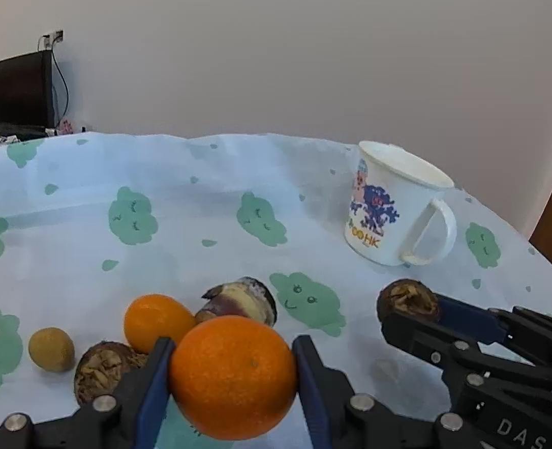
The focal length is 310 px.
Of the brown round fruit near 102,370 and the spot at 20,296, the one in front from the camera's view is the brown round fruit near 102,370.
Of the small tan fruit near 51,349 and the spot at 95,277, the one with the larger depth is the spot at 95,277.
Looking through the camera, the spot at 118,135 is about 0.282 metres away.
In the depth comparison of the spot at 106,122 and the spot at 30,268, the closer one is the spot at 30,268.
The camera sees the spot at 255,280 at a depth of 0.176 metres.
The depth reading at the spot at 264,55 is 1.075 metres.
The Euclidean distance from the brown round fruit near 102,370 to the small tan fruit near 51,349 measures 0.038 metres.
